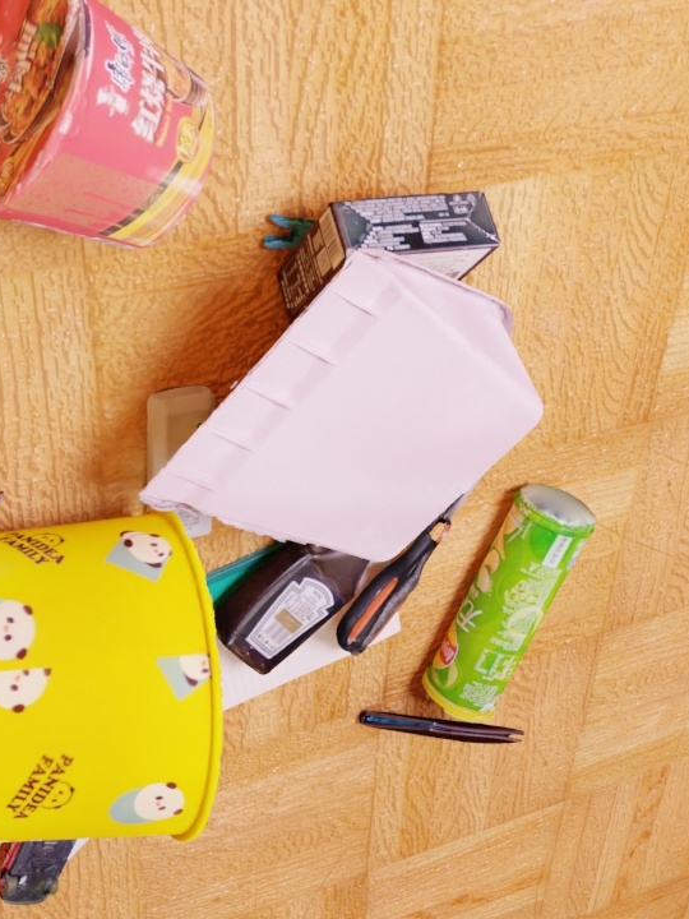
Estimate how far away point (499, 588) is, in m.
1.000
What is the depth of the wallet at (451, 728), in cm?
109.1
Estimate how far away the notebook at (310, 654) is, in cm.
98.6
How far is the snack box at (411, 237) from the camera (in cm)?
79.1
